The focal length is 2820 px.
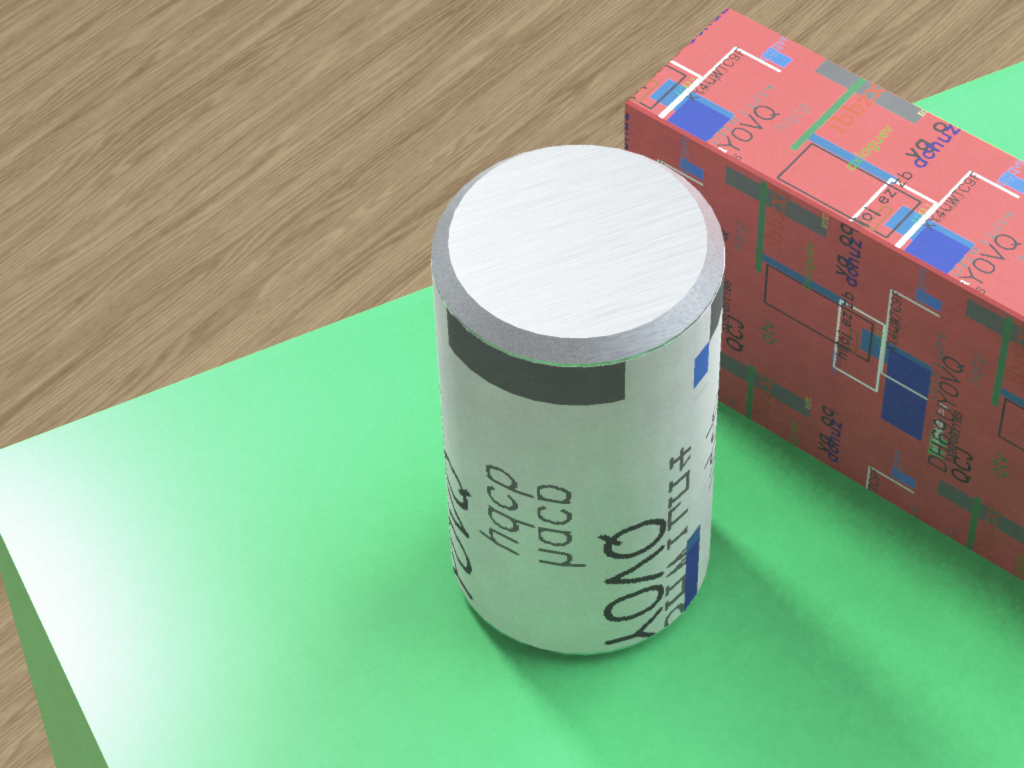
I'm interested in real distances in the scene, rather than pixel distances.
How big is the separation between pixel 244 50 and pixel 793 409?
78.19 inches

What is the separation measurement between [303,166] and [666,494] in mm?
1936

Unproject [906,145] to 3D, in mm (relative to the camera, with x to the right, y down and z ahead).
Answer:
(96, -58, 686)

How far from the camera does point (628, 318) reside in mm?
617

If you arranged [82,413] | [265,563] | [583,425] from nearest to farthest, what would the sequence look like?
[583,425], [265,563], [82,413]

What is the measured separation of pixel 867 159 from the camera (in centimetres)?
68.3

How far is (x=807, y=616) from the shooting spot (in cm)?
71.3

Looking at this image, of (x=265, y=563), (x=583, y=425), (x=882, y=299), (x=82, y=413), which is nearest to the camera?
(x=583, y=425)

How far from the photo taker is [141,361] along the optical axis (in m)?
2.430

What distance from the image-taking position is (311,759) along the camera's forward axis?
69.0 centimetres

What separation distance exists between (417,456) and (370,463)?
13 mm

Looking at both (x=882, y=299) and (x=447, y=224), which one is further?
(x=882, y=299)

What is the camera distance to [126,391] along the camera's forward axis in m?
2.410

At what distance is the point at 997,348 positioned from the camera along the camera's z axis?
66.3cm

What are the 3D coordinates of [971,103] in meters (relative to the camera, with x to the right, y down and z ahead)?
(0.134, -0.082, 0.825)

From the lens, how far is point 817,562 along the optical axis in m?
0.724

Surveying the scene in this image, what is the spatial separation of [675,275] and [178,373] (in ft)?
5.990

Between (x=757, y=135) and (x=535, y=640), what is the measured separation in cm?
13.6

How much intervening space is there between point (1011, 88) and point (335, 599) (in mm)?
262

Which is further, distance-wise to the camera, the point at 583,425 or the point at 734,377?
the point at 734,377

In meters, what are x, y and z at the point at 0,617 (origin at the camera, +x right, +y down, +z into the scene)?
(-0.410, 0.187, 2.266)

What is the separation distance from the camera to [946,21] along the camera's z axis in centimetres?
267.1

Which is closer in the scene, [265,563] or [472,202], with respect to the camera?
[472,202]
